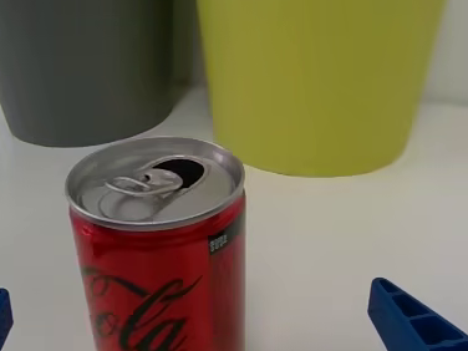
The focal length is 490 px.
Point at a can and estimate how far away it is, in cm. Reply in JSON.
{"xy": [161, 248], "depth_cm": 12.3}
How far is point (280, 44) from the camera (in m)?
0.302
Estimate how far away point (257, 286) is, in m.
0.249
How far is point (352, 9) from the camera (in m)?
0.281
